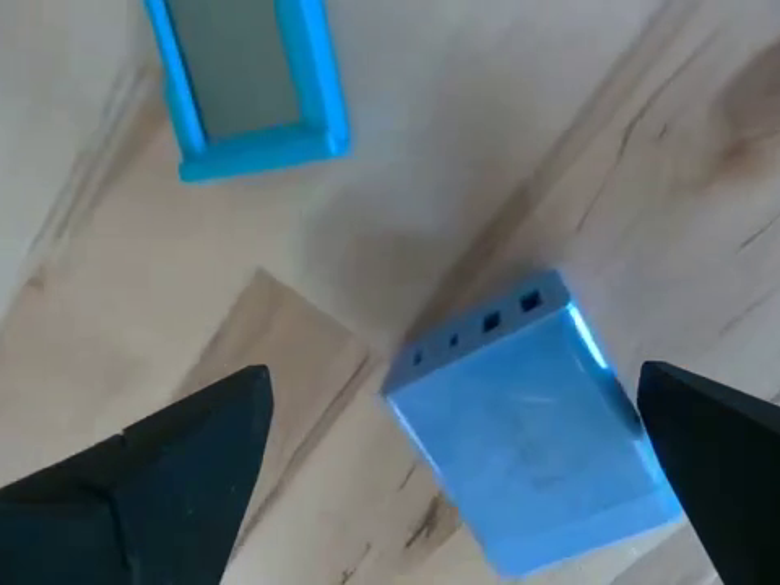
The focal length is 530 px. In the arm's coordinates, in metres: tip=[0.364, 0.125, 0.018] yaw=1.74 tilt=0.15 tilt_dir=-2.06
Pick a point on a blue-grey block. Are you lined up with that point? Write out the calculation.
Blue-grey block: pixel (527, 423)
Going straight down, the gripper lands at: (468, 382)
Gap right in the image ≈ 0.012 m
Gap up in the image ≈ -0.007 m
Image right, in the arm's axes = (cos(yaw), sin(yaw)) = (cos(1.74), sin(1.74)) = (-0.168, 0.986)
Image up, in the arm's axes = (-sin(yaw), cos(yaw)) = (-0.986, -0.168)
Move = gap right · image right + gap up · image up = 0.012 · (-0.168, 0.986) + (-0.007) · (-0.986, -0.168) = (0.005, 0.013) m
New position = tip + move = (0.364, 0.125) + (0.005, 0.013) = (0.369, 0.138) m
Length of the move = √(0.005² + 0.013²) = 0.014 m
Lined up (within 0.02 m)? 0.014 < 0.02, so yes
